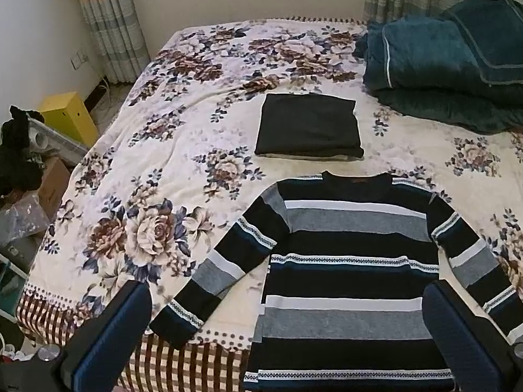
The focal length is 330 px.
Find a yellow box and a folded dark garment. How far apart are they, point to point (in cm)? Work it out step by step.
Yellow box: at (67, 113), depth ≈ 142.9 cm
Folded dark garment: at (308, 132), depth ≈ 95.3 cm
Offset across the image ≈ 124.8 cm
Depth offset = 142.9 − 95.3 = 47.6 cm
Total distance = √(offset across the image² + depth offset²) = √(124.8² + 47.6²) = 133.6 cm
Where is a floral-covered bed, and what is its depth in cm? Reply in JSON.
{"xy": [187, 123], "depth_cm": 109.2}
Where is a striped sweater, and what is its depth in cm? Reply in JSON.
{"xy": [353, 276], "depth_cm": 74.3}
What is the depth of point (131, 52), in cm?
183.3
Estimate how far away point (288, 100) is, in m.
1.024
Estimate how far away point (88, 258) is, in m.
0.778
